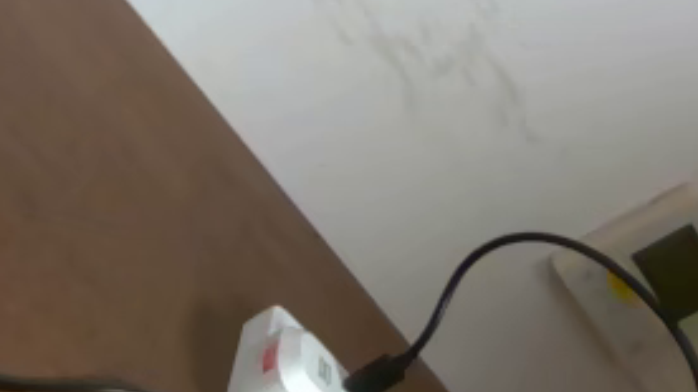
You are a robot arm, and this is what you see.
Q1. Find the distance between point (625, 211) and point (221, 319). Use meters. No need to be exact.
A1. 0.36

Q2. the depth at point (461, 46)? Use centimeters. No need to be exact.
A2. 61

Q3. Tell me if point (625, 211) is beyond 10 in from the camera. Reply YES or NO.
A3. YES

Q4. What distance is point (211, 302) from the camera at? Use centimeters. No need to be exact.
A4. 46

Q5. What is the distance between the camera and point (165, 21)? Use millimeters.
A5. 597

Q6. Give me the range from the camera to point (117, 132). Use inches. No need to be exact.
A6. 19

